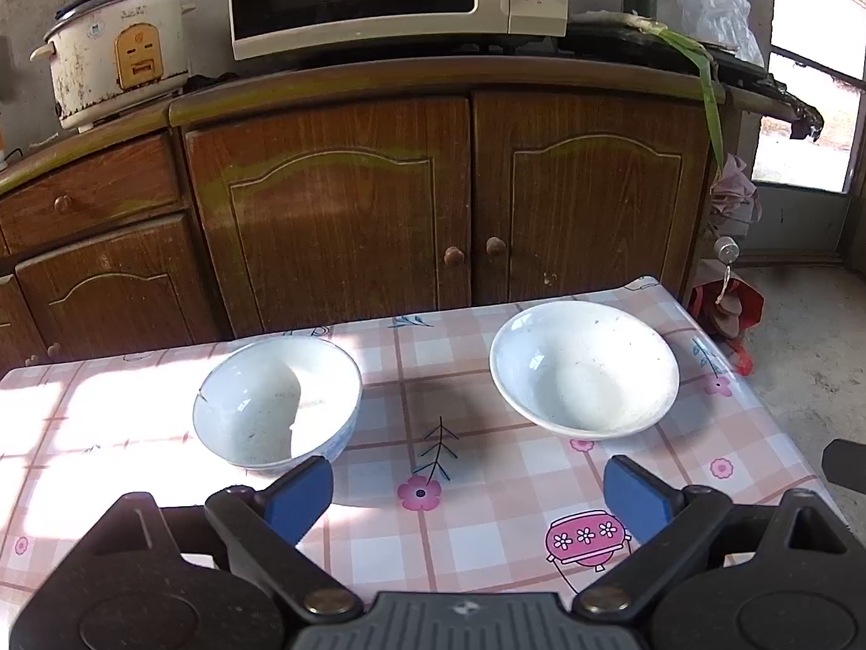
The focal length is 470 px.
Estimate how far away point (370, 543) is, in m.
0.293
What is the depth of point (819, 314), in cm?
131.3
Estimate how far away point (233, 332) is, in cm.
66.1
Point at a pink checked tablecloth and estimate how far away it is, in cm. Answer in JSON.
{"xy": [484, 510], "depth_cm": 31.7}
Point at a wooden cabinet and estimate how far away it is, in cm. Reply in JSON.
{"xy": [447, 201], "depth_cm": 59.6}
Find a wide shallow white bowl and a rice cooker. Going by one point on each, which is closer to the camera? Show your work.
Wide shallow white bowl: at (584, 368), depth ~ 41.3 cm
Rice cooker: at (121, 54), depth ~ 46.5 cm
Compare the depths: 41.3 < 46.5
Answer: wide shallow white bowl
